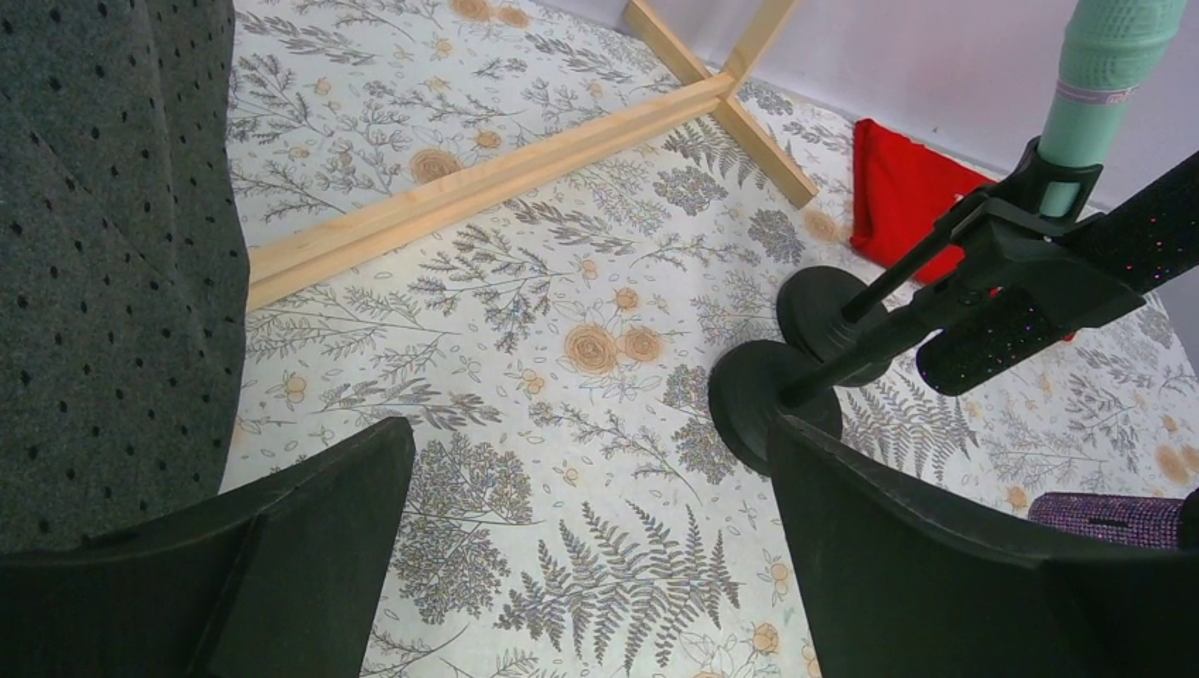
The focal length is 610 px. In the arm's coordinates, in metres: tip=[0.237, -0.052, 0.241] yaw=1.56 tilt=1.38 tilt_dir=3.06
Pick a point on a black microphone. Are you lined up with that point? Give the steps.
Black microphone: pixel (1138, 243)
Spot straight below the gripper: (460, 563)
Offset right in the image ~ 0.244 m
Offset up in the image ~ 0.108 m
Image right, in the arm's axes = (cos(yaw), sin(yaw)) = (cos(1.56), sin(1.56)) = (0.011, 1.000)
Image up, in the arm's axes = (-sin(yaw), cos(yaw)) = (-1.000, 0.011)
Move = offset right * image right + offset up * image up = 0.244 * (0.011, 1.000) + 0.108 * (-1.000, 0.011) = (-0.105, 0.245) m
Target = tip + move = (0.237, -0.052) + (-0.105, 0.245) = (0.132, 0.193) m
Distance to move = sqrt((-0.105)**2 + 0.245**2) = 0.267 m
Lined up (within 0.02 m)? 0.267 >= 0.02, so no
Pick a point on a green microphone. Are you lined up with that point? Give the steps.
Green microphone: pixel (1121, 31)
Spot straight below the gripper: (460, 563)
Offset right in the image ~ 0.257 m
Offset up in the image ~ 0.220 m
Image right, in the arm's axes = (cos(yaw), sin(yaw)) = (cos(1.56), sin(1.56)) = (0.011, 1.000)
Image up, in the arm's axes = (-sin(yaw), cos(yaw)) = (-1.000, 0.011)
Move = offset right * image right + offset up * image up = 0.257 * (0.011, 1.000) + 0.220 * (-1.000, 0.011) = (-0.217, 0.259) m
Target = tip + move = (0.237, -0.052) + (-0.217, 0.259) = (0.020, 0.207) m
Distance to move = sqrt((-0.217)**2 + 0.259**2) = 0.338 m
Lined up (within 0.02 m)? 0.338 >= 0.02, so no
